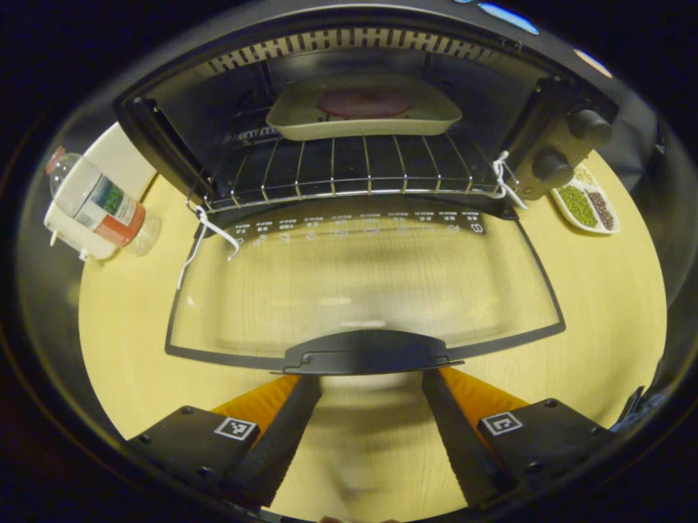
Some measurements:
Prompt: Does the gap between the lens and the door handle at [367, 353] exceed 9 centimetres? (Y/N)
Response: Y.

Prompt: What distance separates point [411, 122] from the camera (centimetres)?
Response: 15.0 centimetres.

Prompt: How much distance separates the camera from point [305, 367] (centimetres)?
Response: Point [305, 367] sits about 11.1 centimetres away.

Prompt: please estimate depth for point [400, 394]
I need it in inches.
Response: The depth is 5.7 inches.

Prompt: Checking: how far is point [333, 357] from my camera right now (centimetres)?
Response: Estimated at 11.3 centimetres.

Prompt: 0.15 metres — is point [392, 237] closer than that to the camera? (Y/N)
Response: N.

